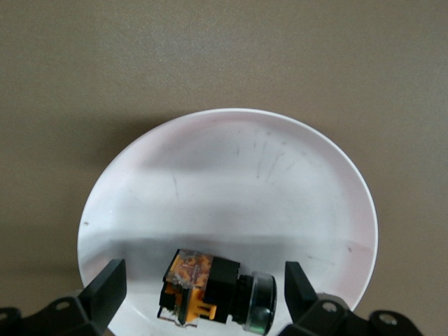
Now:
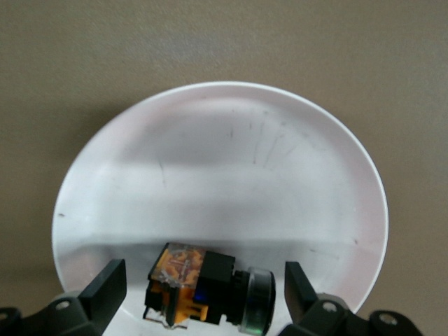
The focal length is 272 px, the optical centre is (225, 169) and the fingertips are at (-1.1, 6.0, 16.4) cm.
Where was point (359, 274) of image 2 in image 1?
[353, 279]
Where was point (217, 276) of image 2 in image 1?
[224, 279]
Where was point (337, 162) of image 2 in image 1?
[332, 178]
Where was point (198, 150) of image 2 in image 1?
[208, 165]
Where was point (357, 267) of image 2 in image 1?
[351, 273]
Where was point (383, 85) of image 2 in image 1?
[372, 109]
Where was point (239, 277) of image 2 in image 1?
[243, 281]
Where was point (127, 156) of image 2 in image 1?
[144, 171]
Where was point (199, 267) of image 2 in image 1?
[207, 271]
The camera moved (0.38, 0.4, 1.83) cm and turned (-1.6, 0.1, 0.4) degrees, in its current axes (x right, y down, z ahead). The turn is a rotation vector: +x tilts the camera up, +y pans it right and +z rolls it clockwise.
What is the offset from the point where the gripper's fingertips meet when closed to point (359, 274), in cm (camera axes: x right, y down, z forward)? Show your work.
Same point in image 1: (353, 279)
Lens distortion: small
Corrected for the turn = (353, 279) rotated by (1.6, -0.1, -0.4) degrees = (352, 269)
Shift in x = 352 − 359 = -7 px, too small to triangulate
Depth ≈ 16.7 cm
Right of the camera ≈ 8.3 cm
Down from the camera ≈ 6.6 cm
From the fingertips = (right, down, depth) − fingertips = (8.3, 6.6, 16.7) − (-1.1, 6.0, 16.4) = (9.4, 0.6, 0.3) cm
Between the fingers? no
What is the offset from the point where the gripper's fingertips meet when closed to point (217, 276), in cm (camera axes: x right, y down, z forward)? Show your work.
Same point in image 1: (224, 279)
Lens distortion: small
Corrected for the turn = (224, 279) rotated by (1.6, -0.1, -0.4) degrees = (224, 270)
Shift in x = 224 − 217 = 7 px, too small to triangulate
Depth ≈ 14.5 cm
Right of the camera = (x − centre x) × depth / focal length = (217 − 225) × 14.5 / 272 = -0.4 cm
Down from the camera = (y − centre y) × depth / focal length = (276 − 169) × 14.5 / 272 = 5.7 cm
From the fingertips = (right, down, depth) − fingertips = (-0.4, 5.7, 14.5) − (-1.1, 6.0, 16.4) = (0.7, -0.3, -1.9) cm
Between the fingers? yes
